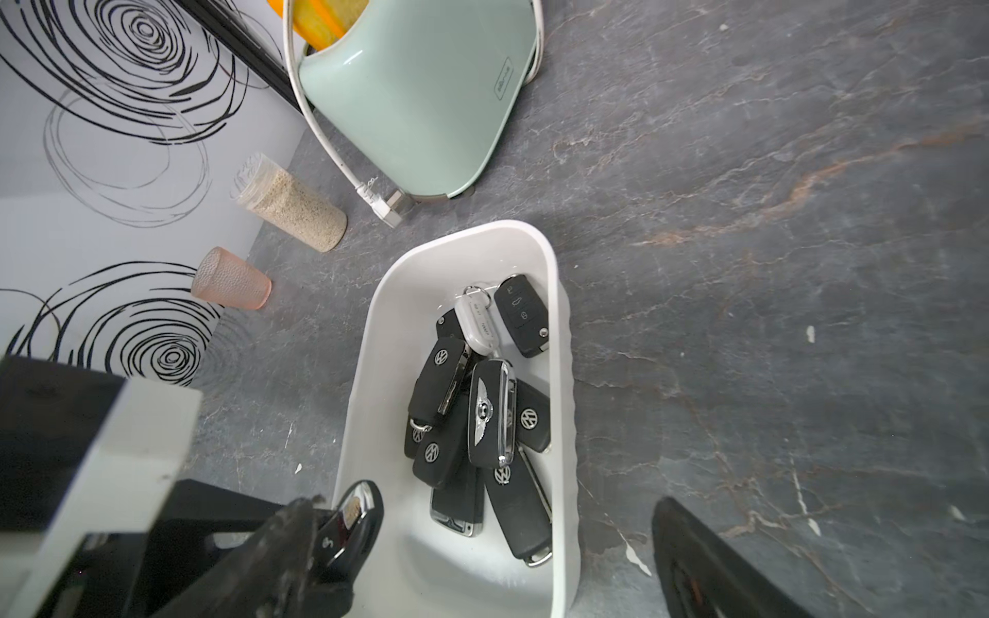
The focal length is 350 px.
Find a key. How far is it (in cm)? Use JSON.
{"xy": [523, 312], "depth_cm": 26.6}
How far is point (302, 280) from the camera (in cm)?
50.1
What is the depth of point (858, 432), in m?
0.167
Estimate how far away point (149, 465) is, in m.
0.093
